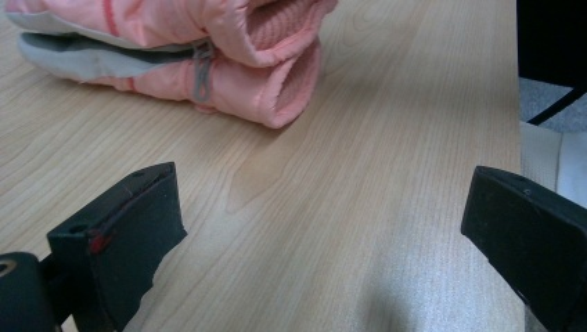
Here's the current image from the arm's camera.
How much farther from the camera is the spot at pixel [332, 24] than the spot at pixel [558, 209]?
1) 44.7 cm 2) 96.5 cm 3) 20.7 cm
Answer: 3
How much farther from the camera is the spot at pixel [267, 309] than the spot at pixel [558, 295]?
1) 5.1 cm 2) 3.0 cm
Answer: 1
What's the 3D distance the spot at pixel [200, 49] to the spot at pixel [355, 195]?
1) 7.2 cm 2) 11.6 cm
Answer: 2
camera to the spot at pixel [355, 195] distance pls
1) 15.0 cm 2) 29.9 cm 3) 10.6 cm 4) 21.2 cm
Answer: 1
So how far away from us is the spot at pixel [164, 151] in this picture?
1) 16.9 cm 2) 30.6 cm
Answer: 1
